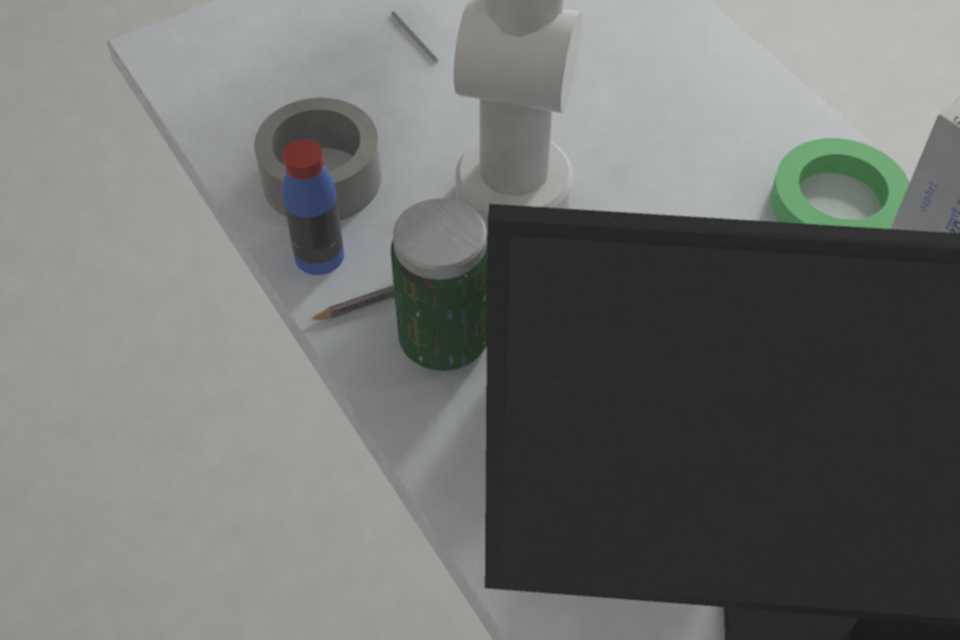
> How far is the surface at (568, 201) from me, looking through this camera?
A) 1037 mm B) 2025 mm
A) 1037 mm
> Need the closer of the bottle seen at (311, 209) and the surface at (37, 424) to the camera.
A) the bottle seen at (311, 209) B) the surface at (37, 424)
A) the bottle seen at (311, 209)
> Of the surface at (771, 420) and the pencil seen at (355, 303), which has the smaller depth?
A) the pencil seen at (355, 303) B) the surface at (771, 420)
B) the surface at (771, 420)
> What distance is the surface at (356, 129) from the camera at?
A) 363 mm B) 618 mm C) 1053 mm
C) 1053 mm
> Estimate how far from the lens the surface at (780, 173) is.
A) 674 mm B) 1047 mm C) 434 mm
B) 1047 mm
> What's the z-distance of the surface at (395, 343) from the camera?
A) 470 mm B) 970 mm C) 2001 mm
B) 970 mm
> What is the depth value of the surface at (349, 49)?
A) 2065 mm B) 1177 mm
B) 1177 mm
